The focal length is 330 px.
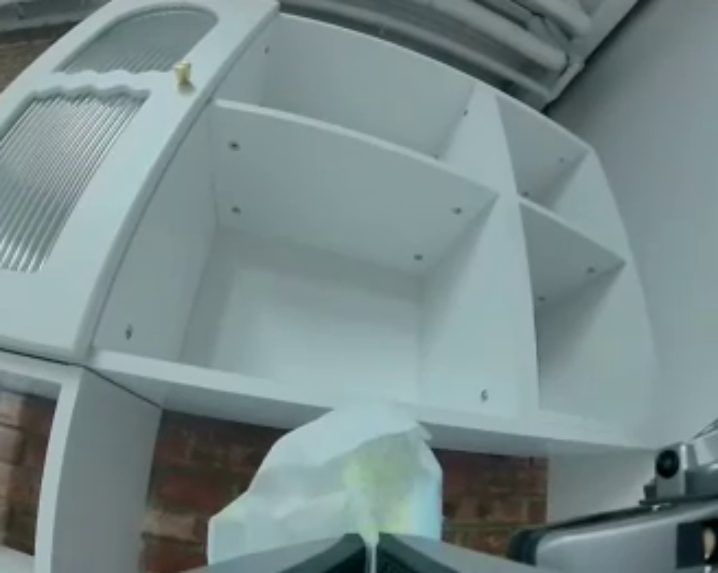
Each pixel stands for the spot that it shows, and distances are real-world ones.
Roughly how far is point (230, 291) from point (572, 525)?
0.53 m

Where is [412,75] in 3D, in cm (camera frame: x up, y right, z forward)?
(41.3, 9.7, 61.7)

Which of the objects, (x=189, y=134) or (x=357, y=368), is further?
(x=357, y=368)

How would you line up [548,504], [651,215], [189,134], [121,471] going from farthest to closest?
[651,215], [548,504], [189,134], [121,471]

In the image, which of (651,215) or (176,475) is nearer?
(176,475)

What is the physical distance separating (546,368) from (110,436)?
28.34 inches

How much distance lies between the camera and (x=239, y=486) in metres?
0.44

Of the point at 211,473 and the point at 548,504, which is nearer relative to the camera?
the point at 211,473

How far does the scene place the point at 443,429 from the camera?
28.9cm

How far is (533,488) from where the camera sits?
22.11 inches

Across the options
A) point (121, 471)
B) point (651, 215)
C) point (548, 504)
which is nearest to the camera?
point (121, 471)

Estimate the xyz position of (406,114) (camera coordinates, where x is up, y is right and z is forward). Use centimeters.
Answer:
(36.4, 9.4, 68.8)

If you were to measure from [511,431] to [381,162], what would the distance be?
0.36 meters

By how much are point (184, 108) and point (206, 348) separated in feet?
1.06

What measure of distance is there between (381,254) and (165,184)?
1.214 ft

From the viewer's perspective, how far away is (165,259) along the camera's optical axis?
357 millimetres

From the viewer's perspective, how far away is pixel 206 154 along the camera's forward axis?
16.56 inches

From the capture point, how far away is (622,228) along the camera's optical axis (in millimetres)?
545

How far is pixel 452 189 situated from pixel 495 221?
2.93 inches

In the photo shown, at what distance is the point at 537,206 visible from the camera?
463 mm

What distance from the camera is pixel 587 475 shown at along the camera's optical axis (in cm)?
43.7

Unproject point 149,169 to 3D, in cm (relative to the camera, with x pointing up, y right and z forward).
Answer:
(11.7, -19.1, 28.7)

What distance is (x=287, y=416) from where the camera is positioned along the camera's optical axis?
0.33 m
